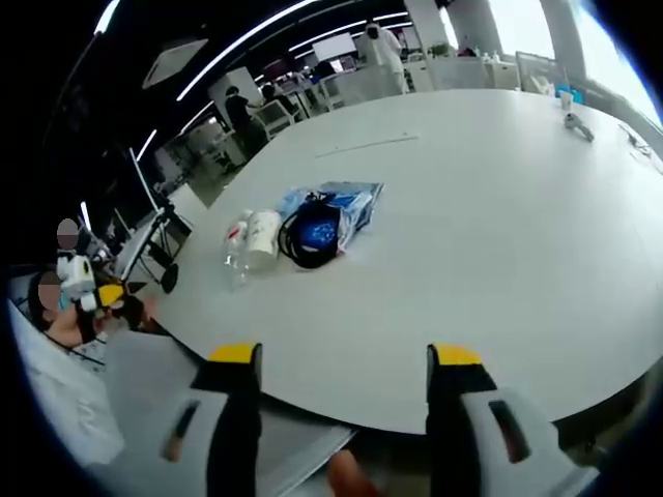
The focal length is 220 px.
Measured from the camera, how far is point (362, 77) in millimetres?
1233

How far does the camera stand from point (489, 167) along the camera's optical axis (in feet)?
1.027

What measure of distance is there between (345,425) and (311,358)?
0.286 feet

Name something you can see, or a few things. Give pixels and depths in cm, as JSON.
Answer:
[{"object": "blue packet", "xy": [352, 205], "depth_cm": 30.3}]

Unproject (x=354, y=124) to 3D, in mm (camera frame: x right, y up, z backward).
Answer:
(49, 456, -687)

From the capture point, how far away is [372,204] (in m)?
0.322

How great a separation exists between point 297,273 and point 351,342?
0.139 m

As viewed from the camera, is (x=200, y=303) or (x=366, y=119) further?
(x=366, y=119)

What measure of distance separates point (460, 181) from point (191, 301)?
0.582m

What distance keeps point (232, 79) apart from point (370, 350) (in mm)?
6465

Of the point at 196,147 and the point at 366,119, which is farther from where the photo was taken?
the point at 196,147

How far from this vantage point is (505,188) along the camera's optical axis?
26.9cm

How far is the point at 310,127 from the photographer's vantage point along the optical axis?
88.0cm

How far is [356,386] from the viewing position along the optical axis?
18.8 cm

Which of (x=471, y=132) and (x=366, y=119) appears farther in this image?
(x=366, y=119)

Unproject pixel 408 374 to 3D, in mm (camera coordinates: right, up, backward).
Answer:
(65, -119, -179)

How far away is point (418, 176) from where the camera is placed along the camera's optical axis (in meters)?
0.364

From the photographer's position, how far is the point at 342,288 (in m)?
0.273
